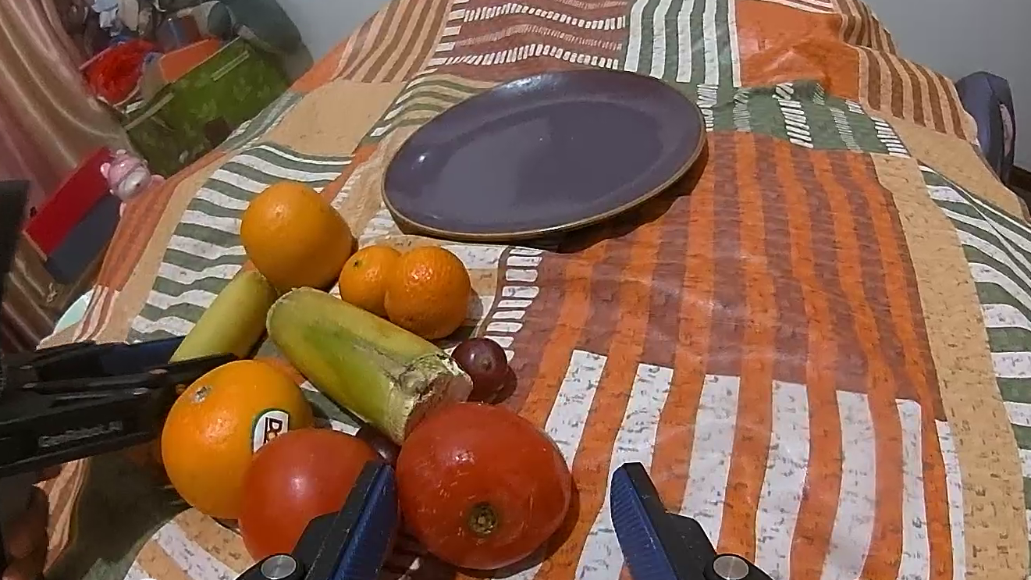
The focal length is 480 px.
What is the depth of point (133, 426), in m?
0.138
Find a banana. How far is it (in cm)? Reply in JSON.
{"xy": [373, 366], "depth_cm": 14.3}
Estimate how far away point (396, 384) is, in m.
0.135
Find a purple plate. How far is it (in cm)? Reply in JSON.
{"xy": [551, 151], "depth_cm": 26.5}
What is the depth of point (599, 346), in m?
0.173
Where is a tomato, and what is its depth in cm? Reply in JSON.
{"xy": [481, 479], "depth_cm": 10.8}
